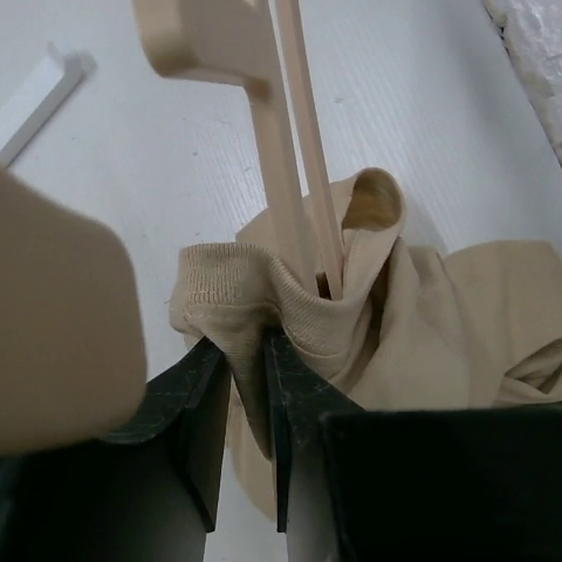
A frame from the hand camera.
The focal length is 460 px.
Is the gripper located left or right of the t-shirt at <470, 316> in the camera view? Left.
Which side is the ribbed collar at <271, 293> on compared to the t-shirt at <470, 316> in the image, right or left? Left.
